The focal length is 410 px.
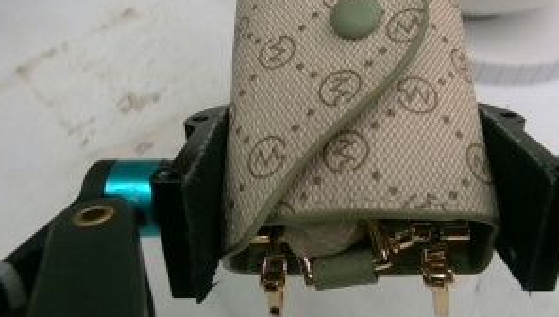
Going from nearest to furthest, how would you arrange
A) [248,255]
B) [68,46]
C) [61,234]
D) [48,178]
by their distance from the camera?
[61,234] < [248,255] < [48,178] < [68,46]

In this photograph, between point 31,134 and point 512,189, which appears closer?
point 512,189

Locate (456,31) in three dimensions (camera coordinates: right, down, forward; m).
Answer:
(0.043, -0.031, 0.096)

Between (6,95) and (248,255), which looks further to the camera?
(6,95)

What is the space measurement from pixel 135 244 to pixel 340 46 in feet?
0.196

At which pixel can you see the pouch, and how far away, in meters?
[355, 100], 0.087 meters

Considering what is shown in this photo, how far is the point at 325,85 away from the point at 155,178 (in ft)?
0.133

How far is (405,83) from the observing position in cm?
8.9

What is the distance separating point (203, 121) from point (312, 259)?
43mm

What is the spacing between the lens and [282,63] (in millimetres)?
96

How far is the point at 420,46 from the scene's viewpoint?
9.0 cm

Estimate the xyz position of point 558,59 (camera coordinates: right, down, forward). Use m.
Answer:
(0.146, -0.052, 0.202)

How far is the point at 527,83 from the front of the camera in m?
0.210

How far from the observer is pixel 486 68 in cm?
20.7

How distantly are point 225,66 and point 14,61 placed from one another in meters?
0.122

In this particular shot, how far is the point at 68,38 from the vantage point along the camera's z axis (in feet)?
0.826

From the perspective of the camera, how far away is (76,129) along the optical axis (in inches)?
8.37

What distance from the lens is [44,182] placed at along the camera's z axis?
19.7 cm
